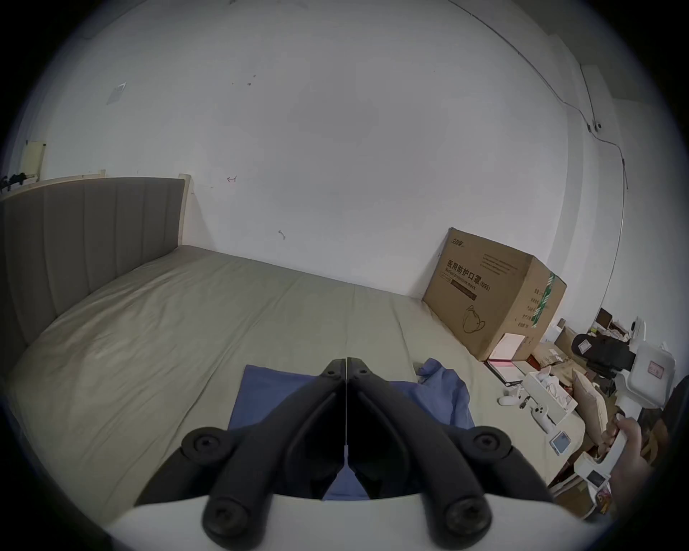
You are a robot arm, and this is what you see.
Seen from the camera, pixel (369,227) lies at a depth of 1.055 metres.
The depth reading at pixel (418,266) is 1.186 metres.
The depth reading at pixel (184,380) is 0.288 metres.
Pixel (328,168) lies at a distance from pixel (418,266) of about 0.758 metres.
